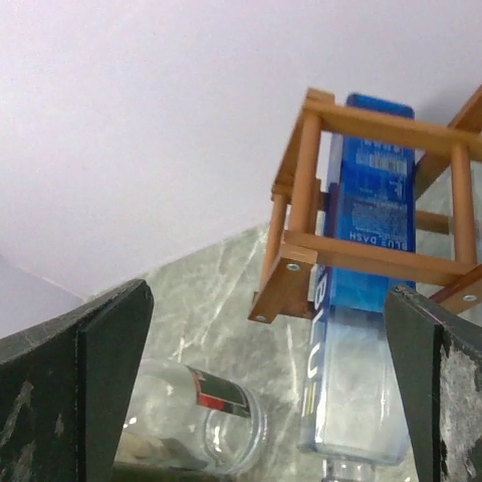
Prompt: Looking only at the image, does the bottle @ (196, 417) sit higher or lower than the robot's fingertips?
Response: lower

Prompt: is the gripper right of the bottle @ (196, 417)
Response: yes

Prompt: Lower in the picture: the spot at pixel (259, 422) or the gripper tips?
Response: the spot at pixel (259, 422)

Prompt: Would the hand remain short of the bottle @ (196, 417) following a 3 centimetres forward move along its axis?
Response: yes

